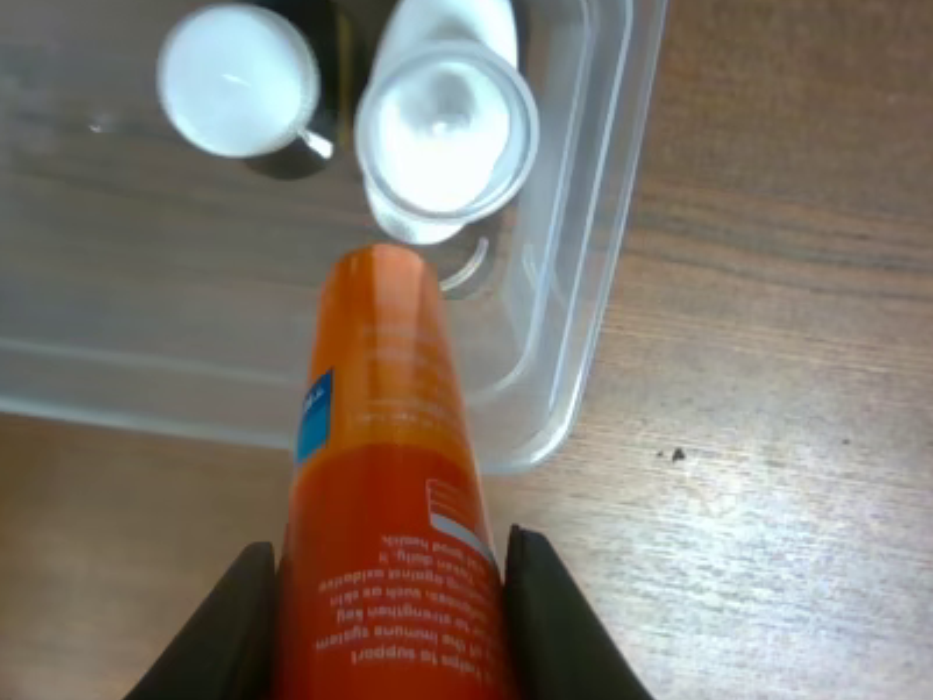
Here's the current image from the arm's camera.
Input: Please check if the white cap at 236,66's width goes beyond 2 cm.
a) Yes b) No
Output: a
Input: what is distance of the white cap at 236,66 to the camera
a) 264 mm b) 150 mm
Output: b
